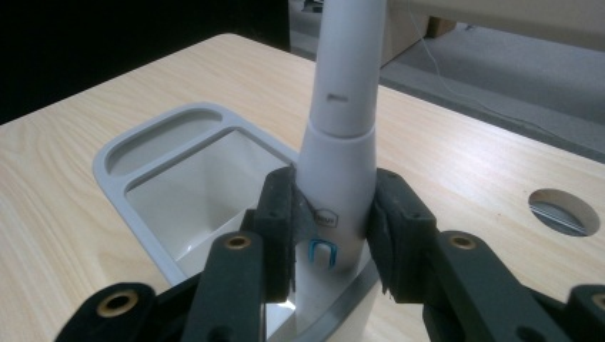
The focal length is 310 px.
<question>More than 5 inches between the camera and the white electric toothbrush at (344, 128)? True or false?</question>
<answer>False</answer>
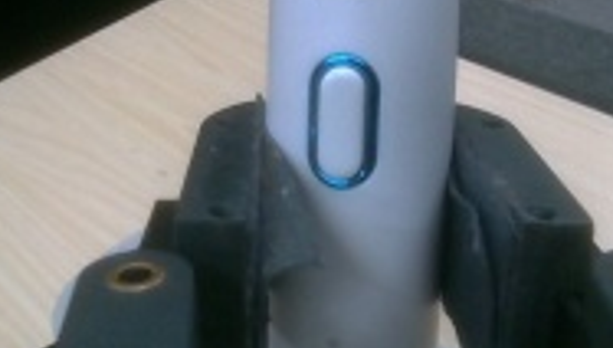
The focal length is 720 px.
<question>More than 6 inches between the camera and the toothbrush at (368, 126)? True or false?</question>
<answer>False</answer>
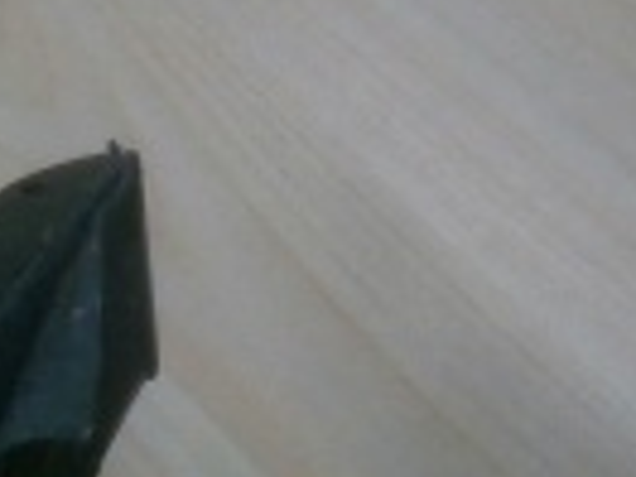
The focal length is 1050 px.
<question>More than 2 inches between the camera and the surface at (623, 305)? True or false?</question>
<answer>True</answer>
